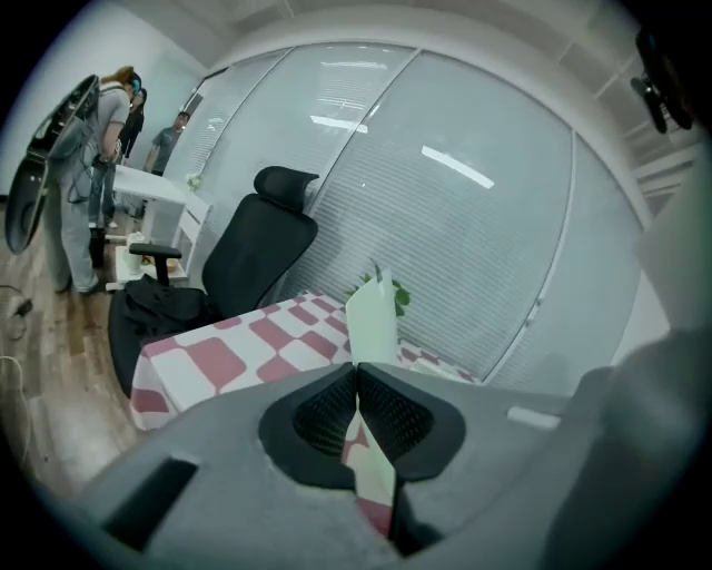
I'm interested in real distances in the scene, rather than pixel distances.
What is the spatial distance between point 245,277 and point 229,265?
13.4 cm

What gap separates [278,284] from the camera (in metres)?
0.78

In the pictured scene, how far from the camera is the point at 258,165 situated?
0.73m

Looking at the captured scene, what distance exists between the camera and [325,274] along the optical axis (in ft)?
2.39

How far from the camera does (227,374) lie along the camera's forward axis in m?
0.18

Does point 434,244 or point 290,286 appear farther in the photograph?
point 290,286

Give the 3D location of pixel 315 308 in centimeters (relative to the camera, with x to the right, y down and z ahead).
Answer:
(-13.4, 8.5, 52.9)

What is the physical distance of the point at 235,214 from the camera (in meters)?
0.68

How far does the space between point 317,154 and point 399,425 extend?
928mm

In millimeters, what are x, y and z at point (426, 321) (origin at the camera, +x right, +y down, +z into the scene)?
(288, 160, 657)

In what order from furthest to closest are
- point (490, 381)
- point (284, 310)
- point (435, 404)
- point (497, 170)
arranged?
1. point (490, 381)
2. point (497, 170)
3. point (284, 310)
4. point (435, 404)

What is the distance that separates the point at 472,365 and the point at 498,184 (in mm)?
815

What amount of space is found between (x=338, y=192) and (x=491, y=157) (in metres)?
0.71

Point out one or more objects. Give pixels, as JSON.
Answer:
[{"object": "thin sheet", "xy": [372, 322]}]

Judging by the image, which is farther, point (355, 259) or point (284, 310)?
point (355, 259)

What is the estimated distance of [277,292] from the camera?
0.78 m

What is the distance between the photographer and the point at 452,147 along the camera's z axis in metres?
0.56

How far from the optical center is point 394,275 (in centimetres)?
66.8
